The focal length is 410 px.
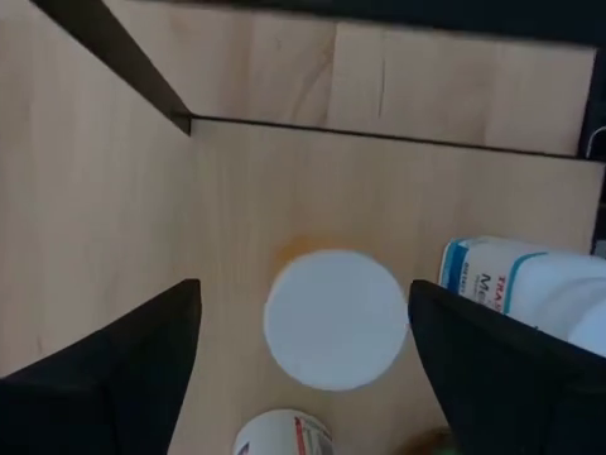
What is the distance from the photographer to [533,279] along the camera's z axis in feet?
0.455

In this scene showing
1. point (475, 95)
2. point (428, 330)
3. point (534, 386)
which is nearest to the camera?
point (534, 386)

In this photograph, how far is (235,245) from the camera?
0.189m

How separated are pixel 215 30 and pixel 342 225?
5.10 inches

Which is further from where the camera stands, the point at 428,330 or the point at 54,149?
the point at 54,149

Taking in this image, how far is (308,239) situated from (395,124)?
0.305 feet

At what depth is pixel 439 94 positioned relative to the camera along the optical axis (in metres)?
0.238

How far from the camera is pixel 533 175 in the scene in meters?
0.201

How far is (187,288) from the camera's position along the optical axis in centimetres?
9.6

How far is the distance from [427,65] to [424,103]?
0.021 meters

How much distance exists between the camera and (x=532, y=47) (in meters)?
0.241

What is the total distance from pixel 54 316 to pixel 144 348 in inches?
7.93

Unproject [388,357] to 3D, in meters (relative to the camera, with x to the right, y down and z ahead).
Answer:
(0.027, 0.041, 0.131)

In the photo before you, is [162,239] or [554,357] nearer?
[554,357]

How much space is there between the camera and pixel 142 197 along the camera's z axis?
0.226 metres

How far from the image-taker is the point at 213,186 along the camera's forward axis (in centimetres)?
18.5

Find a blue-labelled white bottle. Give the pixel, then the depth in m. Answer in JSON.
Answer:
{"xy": [525, 286], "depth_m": 0.140}

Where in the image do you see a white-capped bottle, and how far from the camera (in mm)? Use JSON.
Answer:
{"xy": [335, 316], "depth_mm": 129}

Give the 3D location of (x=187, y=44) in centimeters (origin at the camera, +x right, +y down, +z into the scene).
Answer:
(-6.4, -10.1, 22.1)
